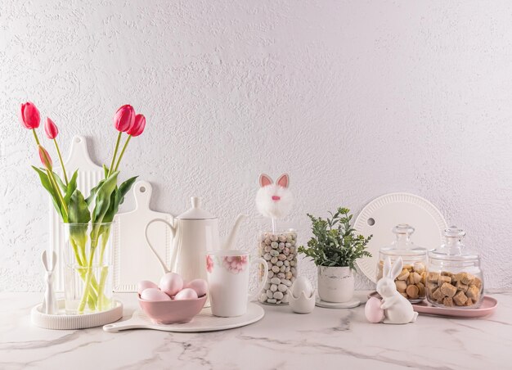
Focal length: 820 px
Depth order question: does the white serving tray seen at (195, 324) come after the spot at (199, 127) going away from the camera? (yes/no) No
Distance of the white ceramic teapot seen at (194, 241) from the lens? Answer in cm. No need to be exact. 164
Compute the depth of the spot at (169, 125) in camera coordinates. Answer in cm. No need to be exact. 183
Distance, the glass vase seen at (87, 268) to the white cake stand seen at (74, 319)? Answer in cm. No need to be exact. 11
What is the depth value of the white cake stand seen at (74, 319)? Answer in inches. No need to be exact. 60
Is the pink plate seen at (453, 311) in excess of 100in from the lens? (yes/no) No
